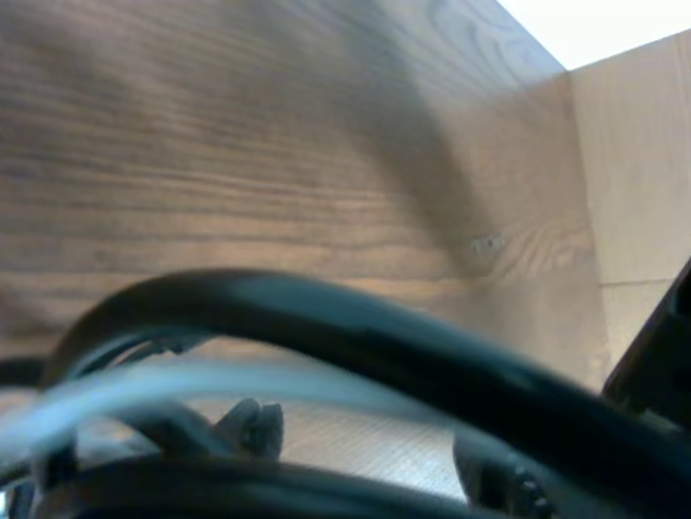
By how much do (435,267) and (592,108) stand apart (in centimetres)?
66.1

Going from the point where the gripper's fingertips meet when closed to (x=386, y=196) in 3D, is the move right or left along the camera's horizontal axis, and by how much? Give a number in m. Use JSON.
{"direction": "right", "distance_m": 0.026}

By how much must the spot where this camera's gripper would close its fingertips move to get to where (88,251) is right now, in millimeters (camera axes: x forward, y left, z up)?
(82, 99, 37)

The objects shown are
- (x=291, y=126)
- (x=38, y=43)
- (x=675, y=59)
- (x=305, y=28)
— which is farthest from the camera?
(x=675, y=59)

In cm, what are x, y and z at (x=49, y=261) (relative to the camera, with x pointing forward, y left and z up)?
(16.7, 10.3, -0.1)

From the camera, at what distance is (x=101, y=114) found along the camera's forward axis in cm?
18.7

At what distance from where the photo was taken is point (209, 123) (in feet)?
0.742

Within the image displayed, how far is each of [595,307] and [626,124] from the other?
12.88 inches

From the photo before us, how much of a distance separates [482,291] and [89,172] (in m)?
0.354

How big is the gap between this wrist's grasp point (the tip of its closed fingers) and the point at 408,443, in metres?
0.244

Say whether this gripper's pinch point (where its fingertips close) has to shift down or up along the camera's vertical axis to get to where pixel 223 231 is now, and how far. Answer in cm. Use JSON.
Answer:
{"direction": "up", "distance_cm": 4.7}

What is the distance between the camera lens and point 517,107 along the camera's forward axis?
59.8 cm

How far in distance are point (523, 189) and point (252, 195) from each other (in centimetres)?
43.2

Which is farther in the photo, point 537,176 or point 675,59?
point 675,59

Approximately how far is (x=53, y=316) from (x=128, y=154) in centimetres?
6.9

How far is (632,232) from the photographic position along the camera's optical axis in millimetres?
801

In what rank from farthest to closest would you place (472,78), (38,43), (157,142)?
(472,78) > (157,142) > (38,43)

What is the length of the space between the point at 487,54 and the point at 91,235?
49.8 centimetres

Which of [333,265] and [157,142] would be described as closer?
[157,142]

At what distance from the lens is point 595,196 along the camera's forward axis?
84.4 cm

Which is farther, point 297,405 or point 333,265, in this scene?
point 333,265

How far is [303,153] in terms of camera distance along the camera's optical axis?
0.273 metres

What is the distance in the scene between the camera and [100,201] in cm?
18.3

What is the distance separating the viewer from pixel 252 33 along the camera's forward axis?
0.255 meters

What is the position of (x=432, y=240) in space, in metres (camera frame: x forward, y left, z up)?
(0.380, -0.072, 0.016)

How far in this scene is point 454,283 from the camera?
401 mm

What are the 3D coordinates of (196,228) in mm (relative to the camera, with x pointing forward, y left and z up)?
(214, 66, 14)
